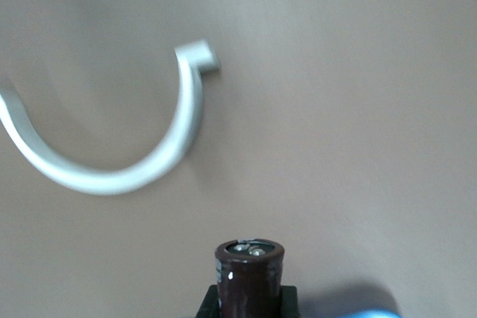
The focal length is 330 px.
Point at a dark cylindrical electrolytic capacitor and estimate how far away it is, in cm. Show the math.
Pixel: (248, 264)
Endpoints: (221, 316), (279, 316)
Span in pixels = 279 - 221 = 58 px
Physical span ≈ 2.4 cm
Distance = focal length × physical span / span in pixels = 330 × 2.4 / 58 = 13.7 cm
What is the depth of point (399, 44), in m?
0.264
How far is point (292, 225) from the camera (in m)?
0.297
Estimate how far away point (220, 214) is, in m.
0.298
